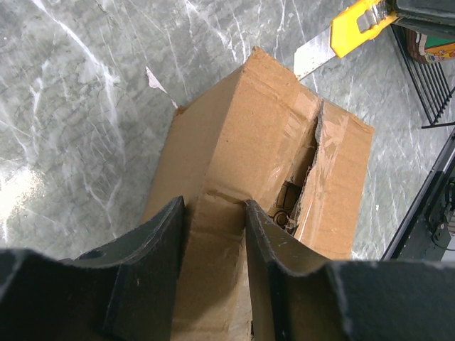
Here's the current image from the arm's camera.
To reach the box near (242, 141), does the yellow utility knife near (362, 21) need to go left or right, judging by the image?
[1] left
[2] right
[1] left
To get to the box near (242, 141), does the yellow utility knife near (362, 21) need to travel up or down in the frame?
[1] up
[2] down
[2] down
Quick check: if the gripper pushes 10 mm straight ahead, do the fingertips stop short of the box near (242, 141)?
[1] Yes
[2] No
[1] Yes
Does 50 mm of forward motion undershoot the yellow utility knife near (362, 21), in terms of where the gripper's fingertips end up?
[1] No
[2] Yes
[2] Yes
